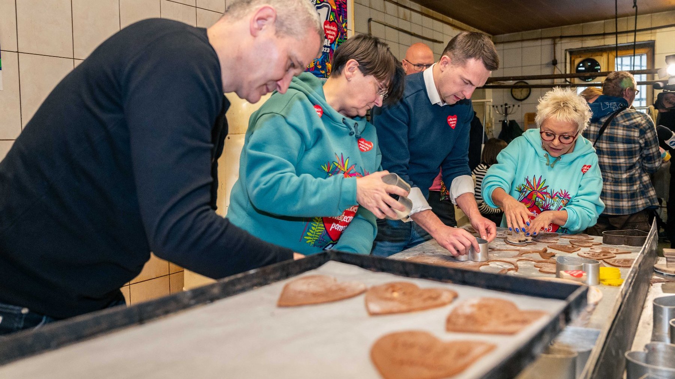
Query: check: width of the woman in teal hoodie at <318, 156> < 0.82 metres? True or false?
Result: True
Query: Estimate, in the real 3D scene, the distance from the man in navy blue sweater at <436, 145> to the woman in teal hoodie at <318, 156>.
Result: roughly 0.74 metres
Query: Estimate the distance between the camera and the woman in teal hoodie at <318, 156>.
Result: 1.92 metres or so.
Query: What is the depth value of the man in navy blue sweater at <436, 145>?
Result: It's 2.53 metres away.
